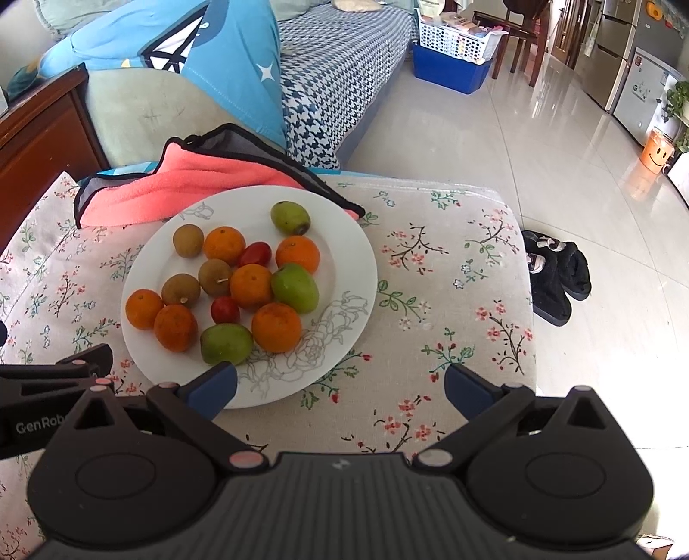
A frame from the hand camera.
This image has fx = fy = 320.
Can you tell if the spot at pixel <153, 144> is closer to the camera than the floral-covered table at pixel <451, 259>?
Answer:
no
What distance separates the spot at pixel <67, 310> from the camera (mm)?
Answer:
224mm
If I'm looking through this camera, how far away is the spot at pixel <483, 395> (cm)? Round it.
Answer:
9cm
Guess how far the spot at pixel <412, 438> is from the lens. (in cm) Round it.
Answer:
18cm
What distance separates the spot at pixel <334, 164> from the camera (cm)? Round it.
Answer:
52cm
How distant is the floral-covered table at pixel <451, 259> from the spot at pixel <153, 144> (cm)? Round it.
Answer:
40cm
